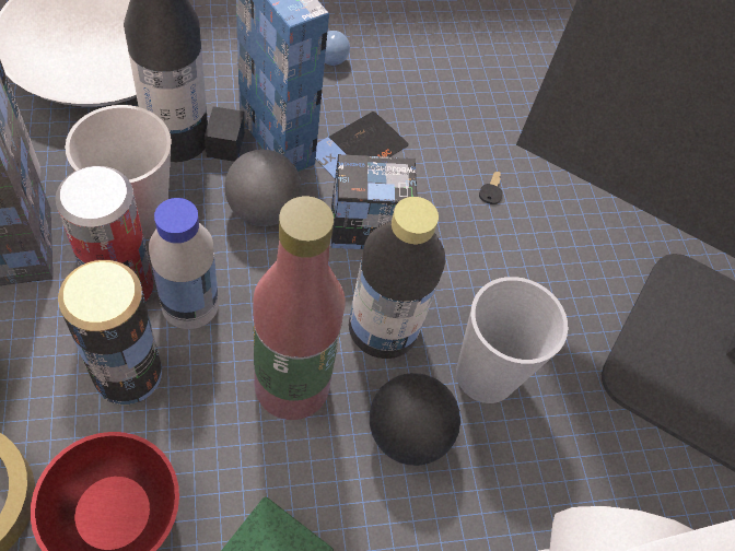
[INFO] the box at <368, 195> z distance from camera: 64.4 centimetres
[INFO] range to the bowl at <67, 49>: 78.4 centimetres
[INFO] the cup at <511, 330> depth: 63.5 centimetres
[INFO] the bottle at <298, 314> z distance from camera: 48.4 centimetres
